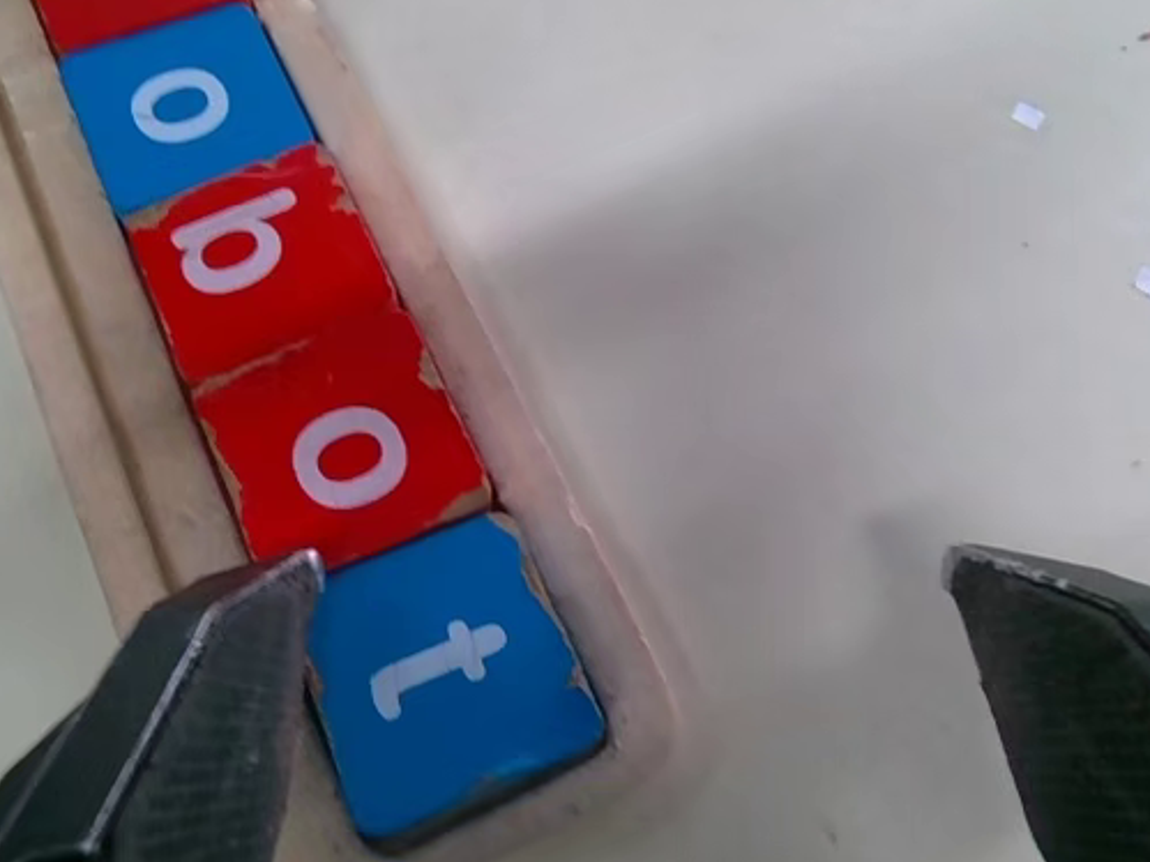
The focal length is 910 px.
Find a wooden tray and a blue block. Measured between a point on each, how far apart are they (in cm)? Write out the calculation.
Wooden tray: at (160, 528), depth ~ 11.4 cm
Blue block: at (185, 102), depth ~ 13.2 cm
Difference across the image ~ 6.2 cm
Depth difference = 13.2 - 11.4 = 1.8 cm
Straight-line distance = sqrt(difference across the image**2 + depth difference**2) = sqrt(6.2**2 + 1.8**2) = 6.5 cm
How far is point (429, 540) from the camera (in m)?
0.11
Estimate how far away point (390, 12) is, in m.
0.15
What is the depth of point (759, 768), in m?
0.11
